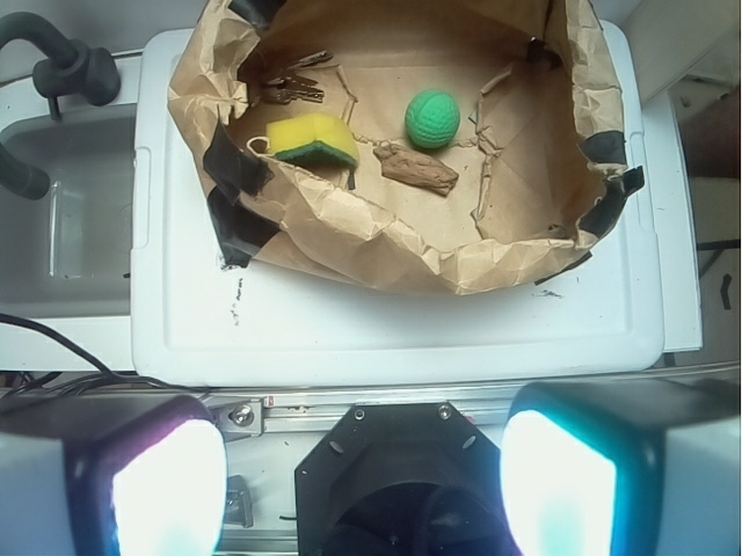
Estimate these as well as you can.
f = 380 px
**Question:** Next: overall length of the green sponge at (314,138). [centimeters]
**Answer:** The object referred to as the green sponge at (314,138) is roughly 6.6 cm long.

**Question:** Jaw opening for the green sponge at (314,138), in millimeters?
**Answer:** A gripper closing on the green sponge at (314,138) needs an opening of about 36 mm.

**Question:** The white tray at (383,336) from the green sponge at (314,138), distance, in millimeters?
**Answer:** The straight-line distance between the white tray at (383,336) and the green sponge at (314,138) is 151 mm.

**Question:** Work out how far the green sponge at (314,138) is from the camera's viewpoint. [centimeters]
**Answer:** The green sponge at (314,138) lies at roughly 26.1 cm from the camera.

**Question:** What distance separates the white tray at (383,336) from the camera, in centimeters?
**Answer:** In camera coordinates, the white tray at (383,336) has a depth of 29.0 cm.

